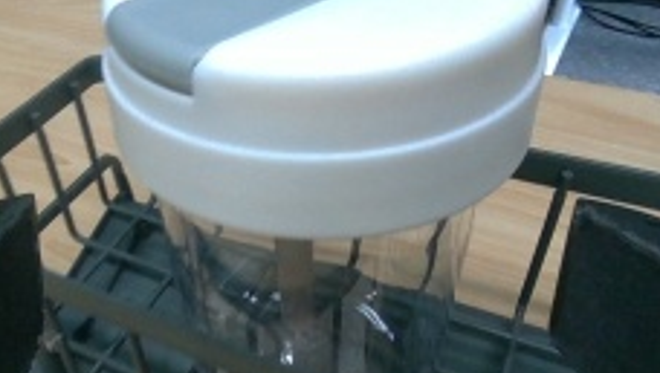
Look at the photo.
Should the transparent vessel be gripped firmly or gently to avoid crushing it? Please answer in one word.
Gently
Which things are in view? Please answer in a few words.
Lidded clear container, dark basket, wooden surface, black cables
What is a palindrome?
A palindrome is a word or phrase that reads the same forwards and backwards.
Depth reading at the lid at pixel <325, 21>?
3.8 inches.
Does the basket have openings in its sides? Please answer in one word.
Yes
Let me know the depth of the spot at <21, 322>.
3.1 inches.
I'd like the distance from the camera to the spot at <609, 287>.
3.5 inches.
